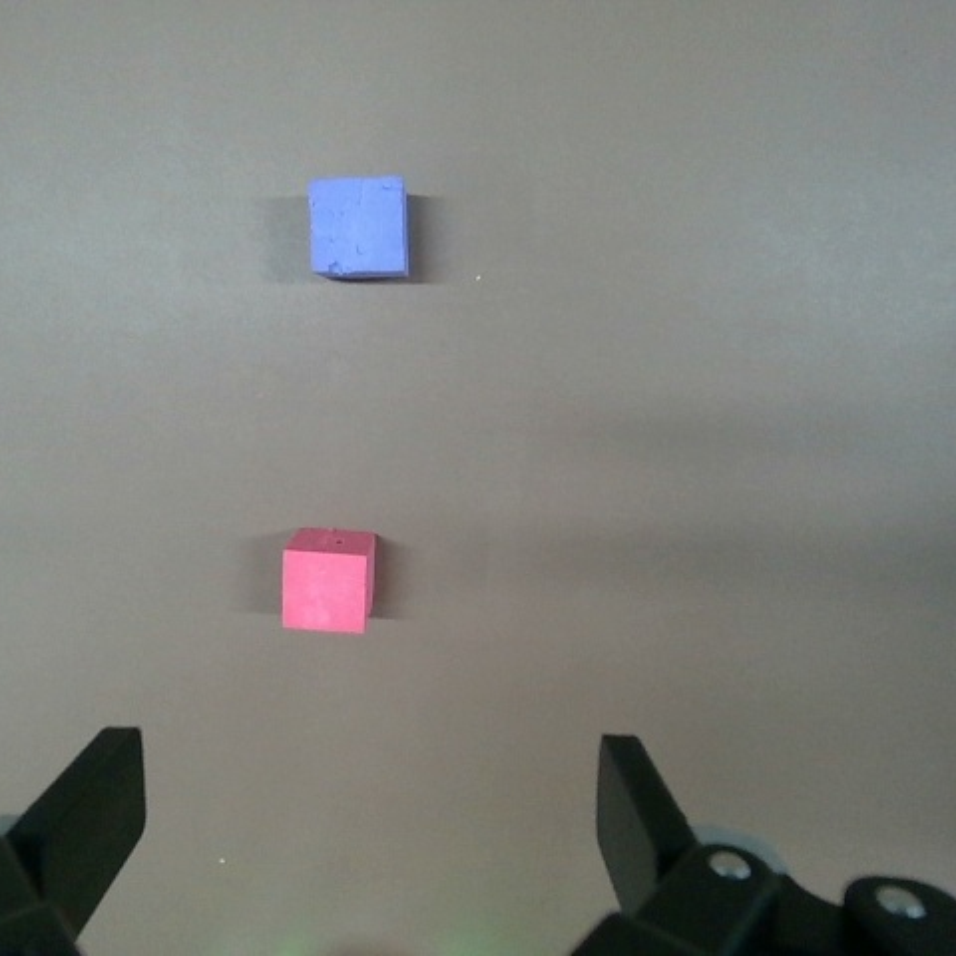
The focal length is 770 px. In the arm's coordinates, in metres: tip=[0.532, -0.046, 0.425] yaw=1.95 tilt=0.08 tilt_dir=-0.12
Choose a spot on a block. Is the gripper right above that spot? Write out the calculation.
Block: pixel (355, 214)
Going straight down, the gripper lands at: (429, 477)
Gap right in the image ≈ -0.042 m
Gap up in the image ≈ 0.184 m
Image right, in the arm's axes = (cos(yaw), sin(yaw)) = (cos(1.95), sin(1.95)) = (-0.370, 0.929)
Image up, in the arm's axes = (-sin(yaw), cos(yaw)) = (-0.929, -0.370)
Move = gap right · image right + gap up · image up = -0.042 · (-0.370, 0.929) + 0.184 · (-0.929, -0.370) = (-0.155, -0.107) m
New position = tip + move = (0.532, -0.046) + (-0.155, -0.107) = (0.377, -0.153) m
Length of the move = √((-0.155)² + (-0.107)²) = 0.188 m
Lined up (within 0.02 m)? 0.188 ≥ 0.02, so no
